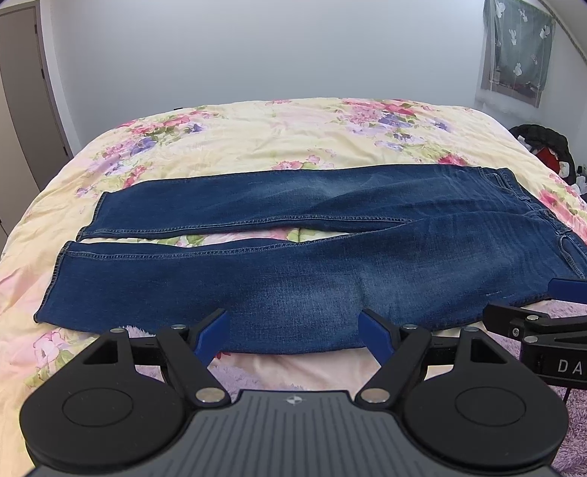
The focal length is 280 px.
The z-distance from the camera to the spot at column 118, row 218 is 0.475 m.
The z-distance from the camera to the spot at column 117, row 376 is 0.058 m.
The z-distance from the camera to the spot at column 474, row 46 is 1.525 m.
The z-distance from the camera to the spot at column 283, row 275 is 0.368 m.
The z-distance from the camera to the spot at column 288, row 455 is 0.042 m.
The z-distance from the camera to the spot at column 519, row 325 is 0.117 m.
